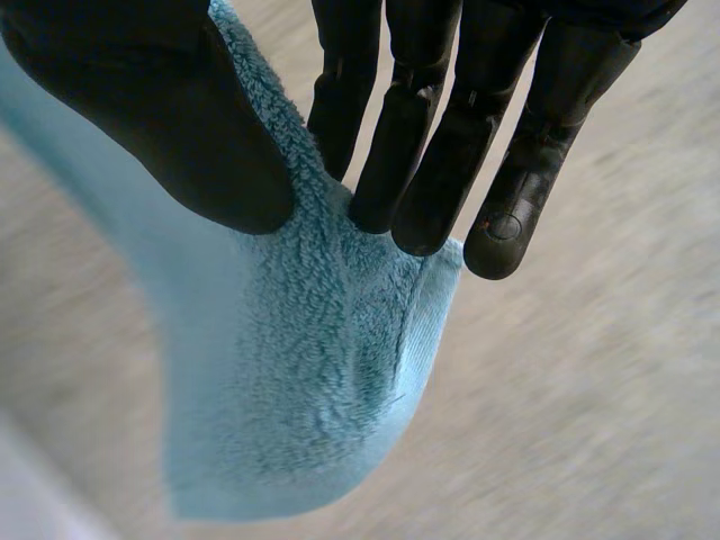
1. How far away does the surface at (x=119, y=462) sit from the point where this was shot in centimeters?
Its depth is about 55.9 cm.
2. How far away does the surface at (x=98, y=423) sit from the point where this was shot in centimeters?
Its depth is about 56.0 cm.
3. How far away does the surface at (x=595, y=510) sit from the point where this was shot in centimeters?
Its depth is about 60.9 cm.
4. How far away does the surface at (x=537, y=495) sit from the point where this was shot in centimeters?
Its depth is about 60.3 cm.
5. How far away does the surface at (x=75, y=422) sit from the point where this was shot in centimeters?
Its depth is about 55.8 cm.
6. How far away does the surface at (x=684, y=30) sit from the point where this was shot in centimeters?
Its depth is about 66.9 cm.
